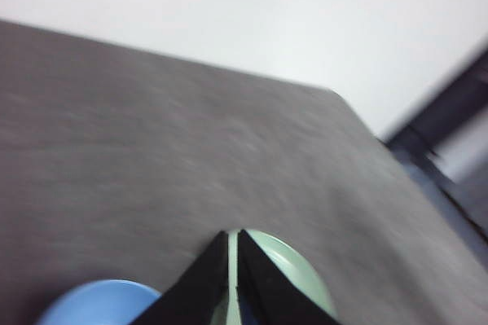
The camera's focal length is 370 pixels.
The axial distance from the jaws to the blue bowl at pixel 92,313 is 17.6 centimetres.
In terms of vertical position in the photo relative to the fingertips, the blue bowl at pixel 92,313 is further down.
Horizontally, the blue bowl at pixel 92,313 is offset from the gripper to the left.
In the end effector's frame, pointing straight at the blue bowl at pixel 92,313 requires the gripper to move down.
